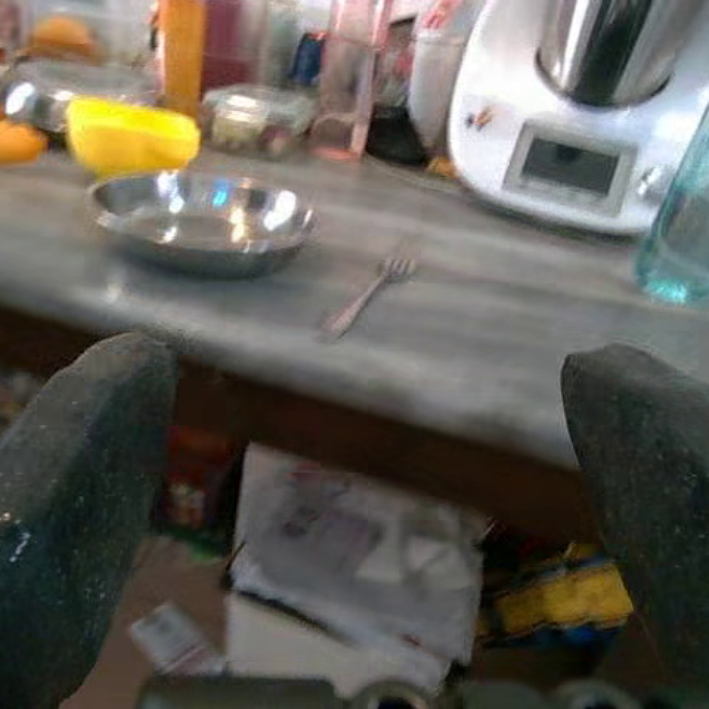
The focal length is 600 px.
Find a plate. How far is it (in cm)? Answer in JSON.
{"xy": [201, 223], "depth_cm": 44.7}
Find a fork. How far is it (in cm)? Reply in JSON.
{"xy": [365, 296], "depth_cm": 39.2}
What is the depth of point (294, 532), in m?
0.817
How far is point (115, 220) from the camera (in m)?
0.371
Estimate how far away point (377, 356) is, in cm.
32.6
